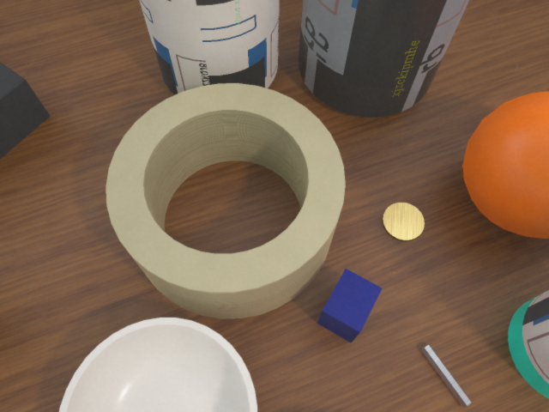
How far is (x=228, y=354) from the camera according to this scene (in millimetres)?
203

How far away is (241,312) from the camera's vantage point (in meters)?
0.225

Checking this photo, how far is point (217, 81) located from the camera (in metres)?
0.264

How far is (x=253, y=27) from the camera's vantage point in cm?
24.0

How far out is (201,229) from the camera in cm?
25.8

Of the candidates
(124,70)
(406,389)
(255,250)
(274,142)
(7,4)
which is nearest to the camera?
(255,250)

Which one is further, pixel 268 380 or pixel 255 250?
pixel 268 380

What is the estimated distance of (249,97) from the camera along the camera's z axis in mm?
238

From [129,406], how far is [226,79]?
173 millimetres

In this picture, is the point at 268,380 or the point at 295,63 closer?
the point at 268,380

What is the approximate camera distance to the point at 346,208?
0.867ft

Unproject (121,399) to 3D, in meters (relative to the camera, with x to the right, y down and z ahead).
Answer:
(-0.070, 0.088, 0.214)

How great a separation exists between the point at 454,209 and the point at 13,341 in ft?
0.788

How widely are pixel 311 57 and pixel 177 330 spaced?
0.544ft

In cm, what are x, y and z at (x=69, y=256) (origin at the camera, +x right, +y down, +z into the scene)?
(-10.9, 2.7, 25.0)

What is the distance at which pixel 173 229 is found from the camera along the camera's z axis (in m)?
0.258

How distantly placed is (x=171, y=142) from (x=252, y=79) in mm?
68
